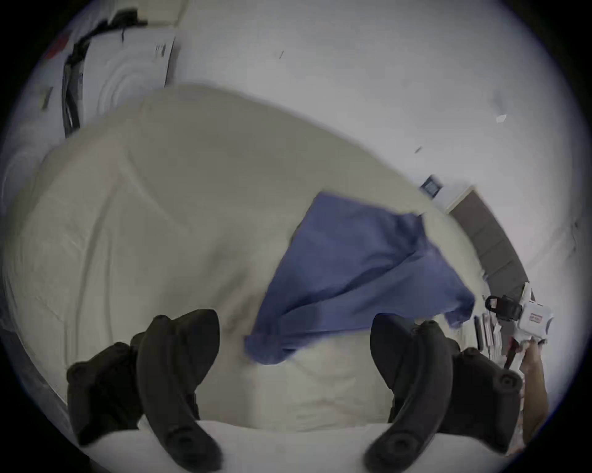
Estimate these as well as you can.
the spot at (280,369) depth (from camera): 142 mm.
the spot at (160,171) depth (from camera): 207 mm.
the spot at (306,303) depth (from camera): 194 mm.
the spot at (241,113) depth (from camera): 456 mm.
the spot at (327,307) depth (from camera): 196 mm.
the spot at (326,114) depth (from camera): 790 mm.
